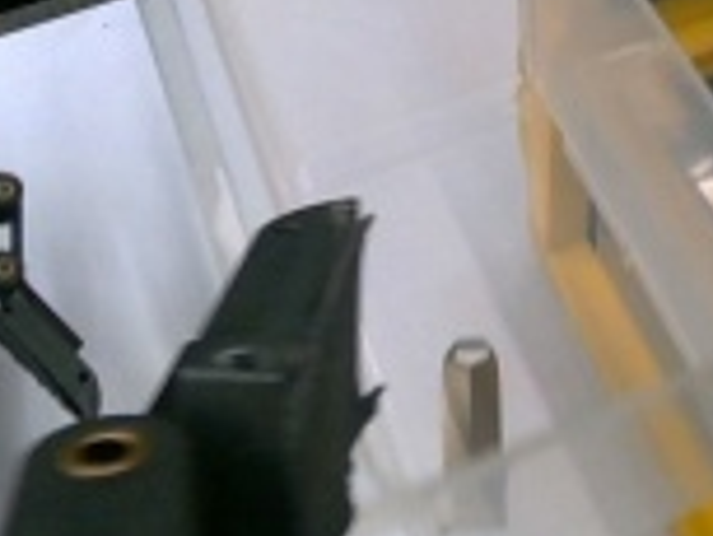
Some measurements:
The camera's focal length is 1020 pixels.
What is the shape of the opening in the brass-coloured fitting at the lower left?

Round

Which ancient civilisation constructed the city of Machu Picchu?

The Inca civilisation

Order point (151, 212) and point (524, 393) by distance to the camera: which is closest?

point (524, 393)

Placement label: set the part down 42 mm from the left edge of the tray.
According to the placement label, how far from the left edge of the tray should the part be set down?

42 mm

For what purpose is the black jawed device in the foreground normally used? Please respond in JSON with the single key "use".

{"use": "gripping and holding objects"}

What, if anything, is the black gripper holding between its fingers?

Nothing visible

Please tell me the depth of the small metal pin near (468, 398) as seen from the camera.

0.215 m

